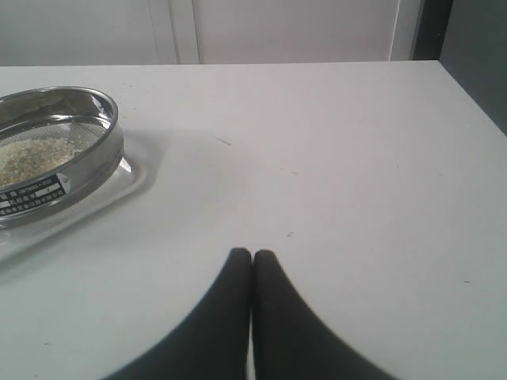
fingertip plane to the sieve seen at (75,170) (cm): 26.4
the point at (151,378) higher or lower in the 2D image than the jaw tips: lower
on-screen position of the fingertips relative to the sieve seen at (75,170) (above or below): below
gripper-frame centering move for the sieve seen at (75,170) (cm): 17.1 to the left; 6.3 down
